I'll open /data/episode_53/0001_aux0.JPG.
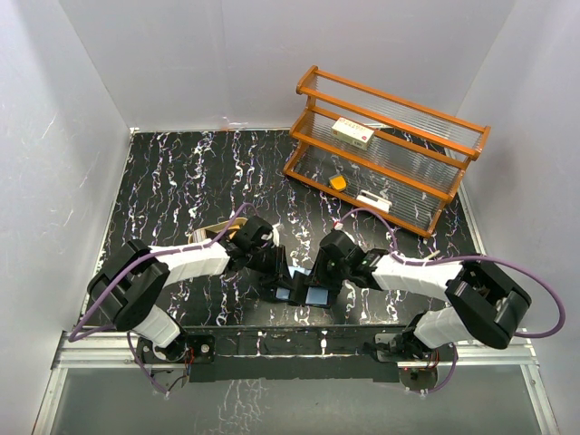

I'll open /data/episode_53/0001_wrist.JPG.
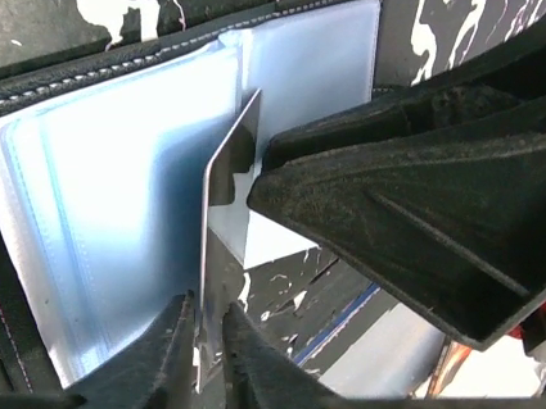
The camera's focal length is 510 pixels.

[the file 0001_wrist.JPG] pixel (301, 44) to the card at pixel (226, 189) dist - 2.0 inches
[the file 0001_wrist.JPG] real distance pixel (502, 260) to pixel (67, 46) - 4.7 inches
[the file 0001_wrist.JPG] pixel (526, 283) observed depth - 5.3 inches
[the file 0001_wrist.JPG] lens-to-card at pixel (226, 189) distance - 6.2 inches
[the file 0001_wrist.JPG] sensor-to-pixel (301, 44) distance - 6.3 inches
